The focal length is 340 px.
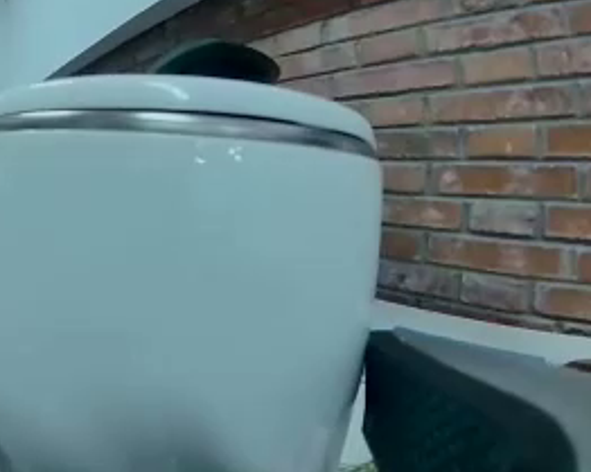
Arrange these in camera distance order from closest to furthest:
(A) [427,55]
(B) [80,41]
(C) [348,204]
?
(C) [348,204], (A) [427,55], (B) [80,41]

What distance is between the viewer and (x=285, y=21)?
2.236ft

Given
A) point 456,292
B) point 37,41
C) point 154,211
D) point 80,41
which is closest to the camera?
point 154,211

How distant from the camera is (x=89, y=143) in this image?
0.144 ft

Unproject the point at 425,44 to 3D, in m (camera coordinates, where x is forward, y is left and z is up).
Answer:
(0.561, -0.244, 0.312)

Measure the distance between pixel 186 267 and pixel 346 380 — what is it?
0.166 ft

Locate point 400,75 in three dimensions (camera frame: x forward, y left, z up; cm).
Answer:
(59.6, -20.0, 27.1)

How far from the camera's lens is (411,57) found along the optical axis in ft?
1.899

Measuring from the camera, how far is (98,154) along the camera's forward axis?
0.044 m

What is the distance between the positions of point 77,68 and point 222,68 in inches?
48.39

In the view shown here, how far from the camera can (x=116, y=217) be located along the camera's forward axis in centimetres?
4.6

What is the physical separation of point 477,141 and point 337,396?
1.927 ft

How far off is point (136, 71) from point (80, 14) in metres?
0.355

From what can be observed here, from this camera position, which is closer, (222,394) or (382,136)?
(222,394)

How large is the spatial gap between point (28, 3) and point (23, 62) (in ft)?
1.206

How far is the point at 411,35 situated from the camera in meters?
0.567

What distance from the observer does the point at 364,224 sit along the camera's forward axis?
7.6 centimetres

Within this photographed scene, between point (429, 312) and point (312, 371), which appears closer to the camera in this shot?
point (312, 371)

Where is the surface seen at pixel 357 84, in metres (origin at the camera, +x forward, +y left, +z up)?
(0.640, -0.131, 0.278)

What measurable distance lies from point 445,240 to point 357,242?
59.7cm

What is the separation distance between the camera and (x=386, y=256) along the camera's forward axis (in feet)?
2.228

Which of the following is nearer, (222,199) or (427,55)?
(222,199)

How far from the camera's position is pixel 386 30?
58.5 cm
